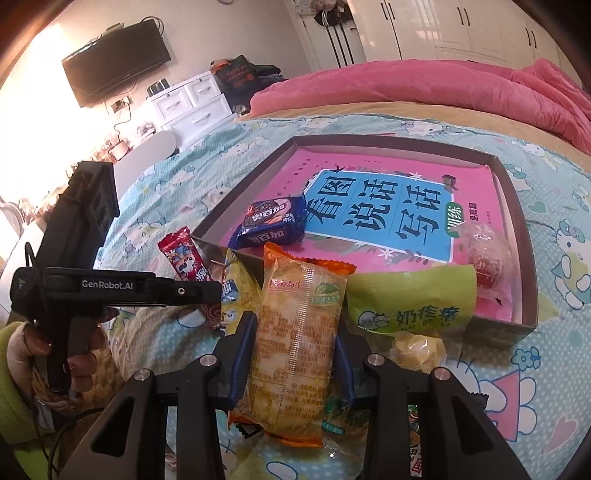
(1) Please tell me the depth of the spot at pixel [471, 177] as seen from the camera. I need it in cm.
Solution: roughly 19.5 centimetres
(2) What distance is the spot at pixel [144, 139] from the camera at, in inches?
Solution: roughly 40.5 inches
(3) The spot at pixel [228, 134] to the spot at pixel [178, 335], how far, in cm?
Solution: roughly 51.9 centimetres
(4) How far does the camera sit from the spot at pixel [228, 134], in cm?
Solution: roughly 51.3 centimetres
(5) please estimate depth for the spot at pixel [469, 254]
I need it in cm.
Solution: roughly 12.4 centimetres
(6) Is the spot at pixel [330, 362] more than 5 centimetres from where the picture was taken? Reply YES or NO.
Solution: YES
